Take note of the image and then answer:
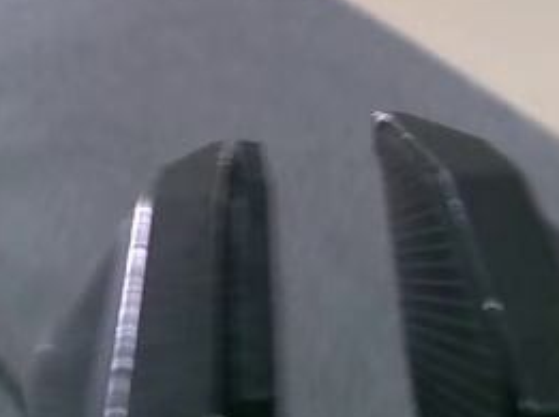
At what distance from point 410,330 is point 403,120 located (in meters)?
0.03

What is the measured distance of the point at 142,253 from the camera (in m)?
0.07

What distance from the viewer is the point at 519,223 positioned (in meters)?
0.07

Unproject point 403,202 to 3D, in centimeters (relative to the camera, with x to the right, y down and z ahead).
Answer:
(1.3, -0.1, 8.8)

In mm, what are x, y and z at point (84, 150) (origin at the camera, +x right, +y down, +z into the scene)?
(-58, -17, 249)

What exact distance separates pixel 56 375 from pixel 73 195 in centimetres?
17.8

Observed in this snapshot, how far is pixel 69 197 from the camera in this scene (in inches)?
9.33

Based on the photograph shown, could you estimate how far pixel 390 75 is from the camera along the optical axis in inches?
11.32

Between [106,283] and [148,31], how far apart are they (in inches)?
9.11

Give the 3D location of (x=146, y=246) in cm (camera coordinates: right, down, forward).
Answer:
(-1.1, 0.3, 7.0)

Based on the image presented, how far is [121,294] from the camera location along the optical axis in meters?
0.07

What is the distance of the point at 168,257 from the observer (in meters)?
0.07

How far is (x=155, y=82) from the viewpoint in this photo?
271 millimetres

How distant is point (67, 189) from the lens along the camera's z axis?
0.782ft

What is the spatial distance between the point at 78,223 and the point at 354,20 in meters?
0.13

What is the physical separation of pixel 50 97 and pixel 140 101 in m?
0.03

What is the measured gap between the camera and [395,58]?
0.29 meters
